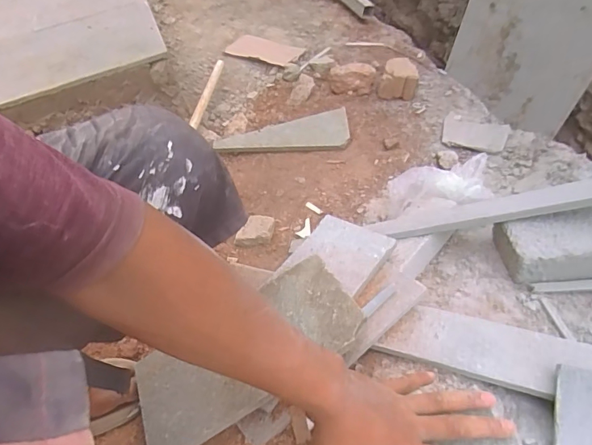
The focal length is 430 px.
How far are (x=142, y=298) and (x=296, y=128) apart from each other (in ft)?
2.422

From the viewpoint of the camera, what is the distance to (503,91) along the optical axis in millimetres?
1673

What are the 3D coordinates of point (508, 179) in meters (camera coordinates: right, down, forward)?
(0.390, -0.080, 0.829)

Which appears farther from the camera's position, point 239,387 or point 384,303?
point 384,303

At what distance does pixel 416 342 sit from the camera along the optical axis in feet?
1.834

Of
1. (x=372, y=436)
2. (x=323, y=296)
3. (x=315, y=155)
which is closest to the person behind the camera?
(x=372, y=436)

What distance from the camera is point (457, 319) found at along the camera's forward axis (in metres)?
0.572

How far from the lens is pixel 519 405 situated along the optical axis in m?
0.513

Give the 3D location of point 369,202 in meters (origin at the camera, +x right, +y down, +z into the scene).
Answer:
(0.134, -0.037, 0.814)

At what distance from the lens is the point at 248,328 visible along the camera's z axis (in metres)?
0.320

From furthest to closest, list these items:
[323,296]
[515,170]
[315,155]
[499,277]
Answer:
[315,155] → [515,170] → [499,277] → [323,296]

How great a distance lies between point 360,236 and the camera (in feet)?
2.176

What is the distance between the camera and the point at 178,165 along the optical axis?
1.130 ft

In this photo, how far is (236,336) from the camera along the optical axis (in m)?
0.314

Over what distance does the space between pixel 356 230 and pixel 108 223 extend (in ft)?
1.535

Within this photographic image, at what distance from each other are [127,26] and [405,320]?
954mm

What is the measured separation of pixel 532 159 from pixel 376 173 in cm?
28.2

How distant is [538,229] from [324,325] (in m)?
0.334

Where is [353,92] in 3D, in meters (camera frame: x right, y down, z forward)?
(0.133, -0.311, 1.043)

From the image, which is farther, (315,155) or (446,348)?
(315,155)

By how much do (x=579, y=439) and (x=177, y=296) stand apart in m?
0.437

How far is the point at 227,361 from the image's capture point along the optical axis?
12.51 inches
